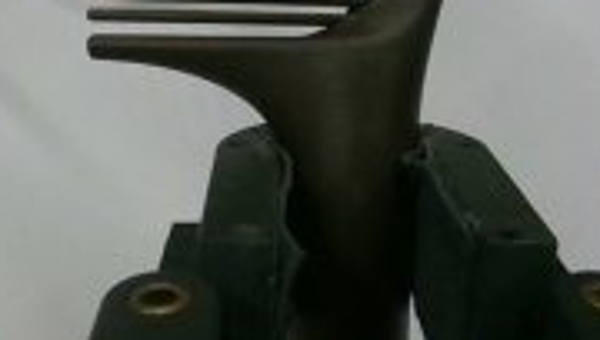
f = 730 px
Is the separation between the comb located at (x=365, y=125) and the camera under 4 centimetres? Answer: Nope
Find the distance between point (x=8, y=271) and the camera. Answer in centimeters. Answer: 20.1
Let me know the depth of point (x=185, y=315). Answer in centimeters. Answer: 6.7
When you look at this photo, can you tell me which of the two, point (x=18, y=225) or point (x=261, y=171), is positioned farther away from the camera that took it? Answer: point (x=18, y=225)
